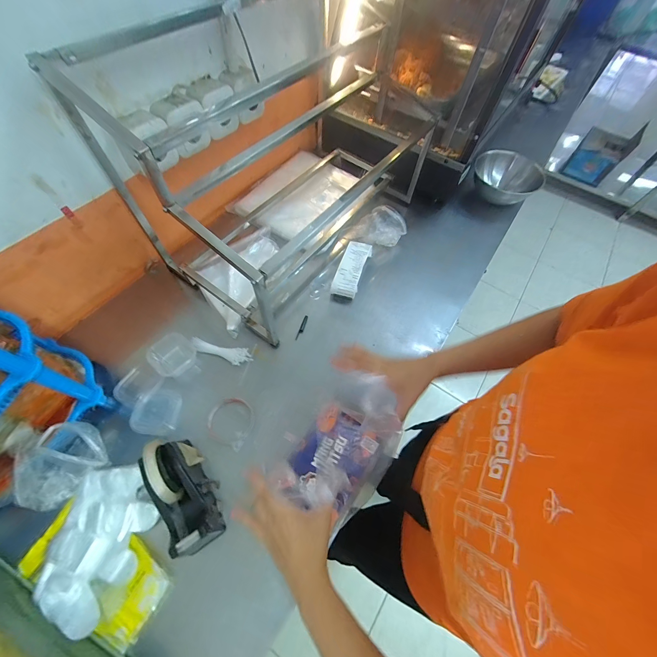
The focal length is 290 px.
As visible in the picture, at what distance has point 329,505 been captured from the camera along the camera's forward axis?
42.9cm

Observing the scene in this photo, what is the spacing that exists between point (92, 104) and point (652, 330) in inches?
23.47

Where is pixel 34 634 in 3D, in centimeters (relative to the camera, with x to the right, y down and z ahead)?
(-37.3, 38.9, 36.8)

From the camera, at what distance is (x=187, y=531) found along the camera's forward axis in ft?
1.286

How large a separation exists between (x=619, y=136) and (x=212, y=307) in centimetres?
270.6

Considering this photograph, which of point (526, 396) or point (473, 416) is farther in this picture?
point (473, 416)

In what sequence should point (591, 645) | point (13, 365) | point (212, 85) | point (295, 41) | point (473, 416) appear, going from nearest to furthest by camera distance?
point (591, 645) → point (473, 416) → point (13, 365) → point (212, 85) → point (295, 41)

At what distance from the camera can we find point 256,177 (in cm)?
84.6

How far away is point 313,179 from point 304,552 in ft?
2.713

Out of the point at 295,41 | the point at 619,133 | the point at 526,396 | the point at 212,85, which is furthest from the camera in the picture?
the point at 619,133

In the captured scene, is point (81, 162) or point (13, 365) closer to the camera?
point (13, 365)

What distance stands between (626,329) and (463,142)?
0.742m

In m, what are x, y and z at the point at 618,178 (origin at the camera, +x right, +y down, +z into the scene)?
(1.888, -0.978, 1.881)

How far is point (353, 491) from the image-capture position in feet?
1.452

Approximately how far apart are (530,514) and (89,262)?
0.773 metres

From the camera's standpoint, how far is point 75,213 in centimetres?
51.1

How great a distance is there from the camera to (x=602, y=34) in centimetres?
141.7

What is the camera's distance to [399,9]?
0.655 m

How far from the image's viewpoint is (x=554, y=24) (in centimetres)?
88.0

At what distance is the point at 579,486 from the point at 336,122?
37.21 inches

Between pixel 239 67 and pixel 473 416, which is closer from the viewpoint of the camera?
pixel 473 416

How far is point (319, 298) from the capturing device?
0.692m

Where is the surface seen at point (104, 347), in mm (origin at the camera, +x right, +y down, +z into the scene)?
(-535, 46, 691)
